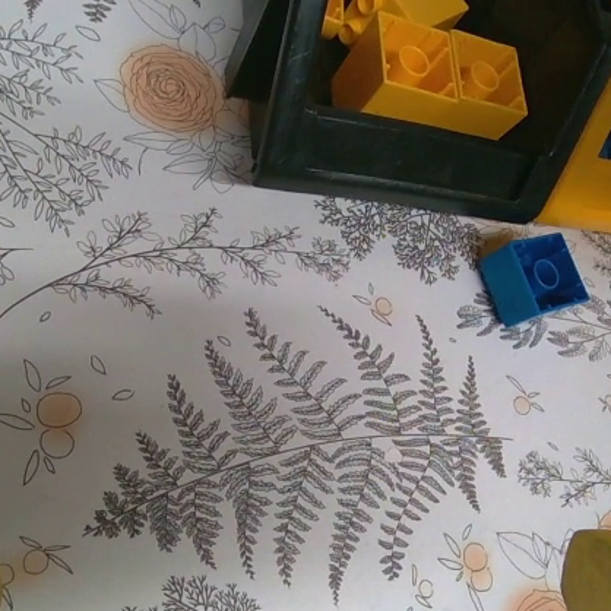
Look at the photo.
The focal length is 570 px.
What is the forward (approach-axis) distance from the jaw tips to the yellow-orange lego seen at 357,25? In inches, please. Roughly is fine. In the pointing direction, the distance still to close between the jaws and the yellow-orange lego seen at 357,25 is 7 in.
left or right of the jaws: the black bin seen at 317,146 To reach the black bin seen at 317,146, the hand has to go right.
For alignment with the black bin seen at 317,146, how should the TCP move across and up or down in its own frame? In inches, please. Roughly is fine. To center the black bin seen at 317,146 on the tool axis, the gripper moves 1 in to the right and 2 in up.
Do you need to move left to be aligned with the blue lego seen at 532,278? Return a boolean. false
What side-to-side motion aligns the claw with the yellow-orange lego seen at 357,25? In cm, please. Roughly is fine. Centering the tool tip on the yellow-orange lego seen at 357,25 calls for a sideways translation of 3 cm to the right.
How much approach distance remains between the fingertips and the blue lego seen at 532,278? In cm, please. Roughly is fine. In the pointing direction, the distance still to close between the jaws and the blue lego seen at 532,278 is 15 cm.
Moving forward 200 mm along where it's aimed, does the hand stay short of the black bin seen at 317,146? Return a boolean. false
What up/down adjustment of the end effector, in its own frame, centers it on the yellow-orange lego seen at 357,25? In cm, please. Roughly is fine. The gripper's vertical error to the yellow-orange lego seen at 357,25, expressed in its own frame, is 9 cm up.
